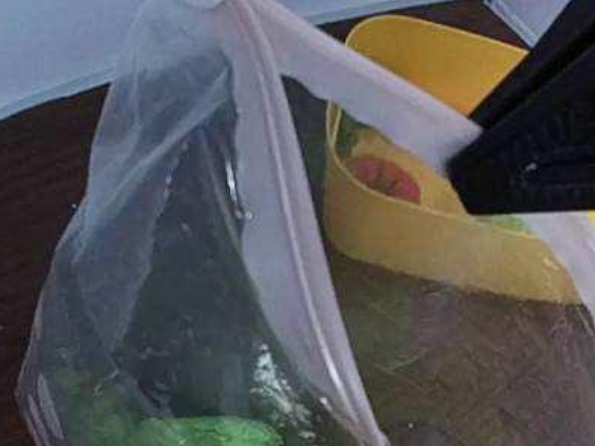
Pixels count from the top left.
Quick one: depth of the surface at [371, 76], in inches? 3.1 in
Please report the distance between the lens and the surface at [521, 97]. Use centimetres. 10.4 cm
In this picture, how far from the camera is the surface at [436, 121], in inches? 4.2 in
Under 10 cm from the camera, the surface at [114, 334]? no
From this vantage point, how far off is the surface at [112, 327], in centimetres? 19.3 cm
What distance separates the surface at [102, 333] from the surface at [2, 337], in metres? 0.225 m
